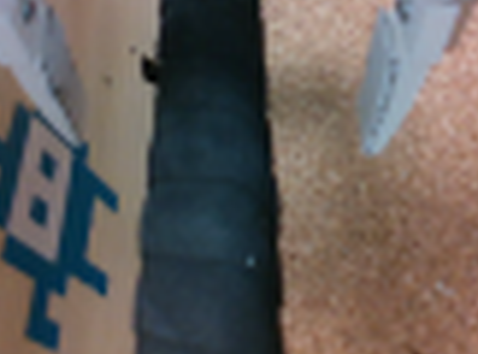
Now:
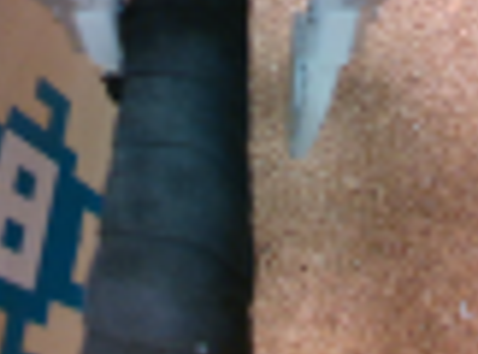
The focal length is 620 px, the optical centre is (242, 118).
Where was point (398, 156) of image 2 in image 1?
[376, 155]
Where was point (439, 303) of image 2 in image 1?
[420, 283]
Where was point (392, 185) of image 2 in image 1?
[372, 181]
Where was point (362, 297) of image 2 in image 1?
[349, 281]
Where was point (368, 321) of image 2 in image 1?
[355, 302]
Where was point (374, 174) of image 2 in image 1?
[356, 171]
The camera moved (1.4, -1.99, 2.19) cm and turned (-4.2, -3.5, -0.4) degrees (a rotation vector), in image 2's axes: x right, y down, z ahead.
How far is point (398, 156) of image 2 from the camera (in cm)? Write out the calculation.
Same point in image 1: (376, 155)
Lens distortion: small
Corrected for the turn = (376, 155) rotated by (4.2, 3.5, 0.4) degrees = (416, 111)
Shift in y = 111 − 156 = -45 px
Pixels from centre = 111 − 118 = -7 px
Depth = (focal length × move down − pixels from centre × move ahead) / shift = (620 × (-1.99) − (-7) × 2.19) / (-45) = (-1233.8 − (-15.33)) / (-45) = -1218.47 / (-45) = 27.1 cm
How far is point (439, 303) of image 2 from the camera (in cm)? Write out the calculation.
Same point in image 1: (420, 283)
Lens distortion: small
Corrected for the turn = (420, 283) rotated by (4.2, 3.5, 0.4) degrees = (457, 239)
Shift in y = 239 − 303 = -64 px
Pixels from centre = 239 − 118 = 121 px
Depth = (focal length × move down − pixels from centre × move ahead) / shift = (620 × (-1.99) − 121 × 2.19) / (-64) = (-1233.8 − 264.99) / (-64) = -1498.79 / (-64) = 23.4 cm
